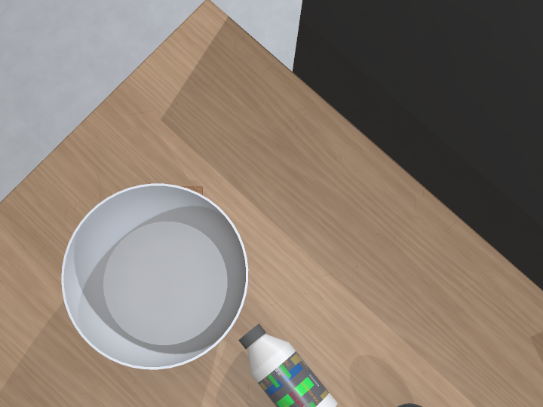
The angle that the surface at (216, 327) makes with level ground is 65 deg.
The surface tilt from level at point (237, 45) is 0 deg.
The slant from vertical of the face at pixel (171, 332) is 90 deg.
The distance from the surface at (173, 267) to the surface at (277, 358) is 6.6 inches.
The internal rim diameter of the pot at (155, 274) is 7.5 inches.
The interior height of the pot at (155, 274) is 3.8 inches.
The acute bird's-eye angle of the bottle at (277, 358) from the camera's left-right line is 51 deg.
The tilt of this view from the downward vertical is 11 deg.
